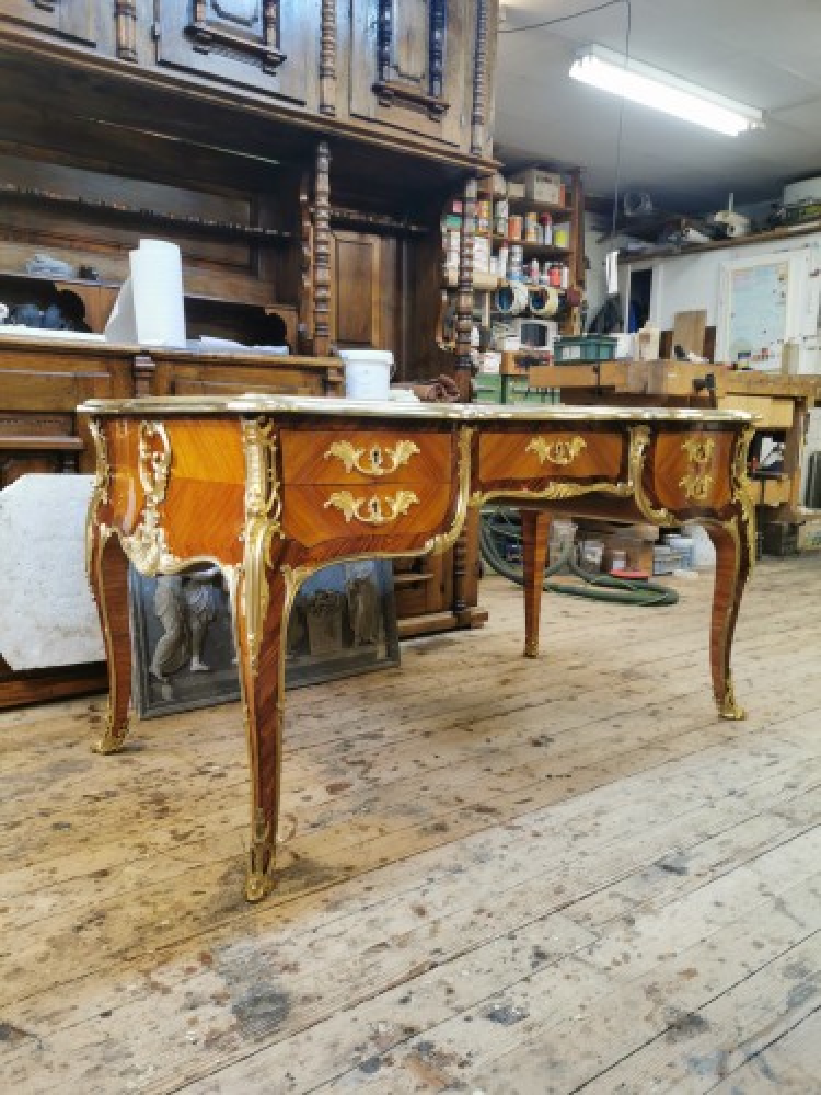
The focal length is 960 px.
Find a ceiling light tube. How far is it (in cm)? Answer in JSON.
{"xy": [662, 90], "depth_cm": 439.6}
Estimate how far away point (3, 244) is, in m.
2.483
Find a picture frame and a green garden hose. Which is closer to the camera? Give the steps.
Picture frame: pixel (206, 634), depth ~ 230.6 cm
Green garden hose: pixel (590, 581), depth ~ 366.6 cm
Compare the depths: 230.6 < 366.6
Closer: picture frame
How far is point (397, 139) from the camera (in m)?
2.598
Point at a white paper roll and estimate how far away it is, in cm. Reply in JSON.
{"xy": [158, 294], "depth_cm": 232.4}
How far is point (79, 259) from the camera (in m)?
2.585
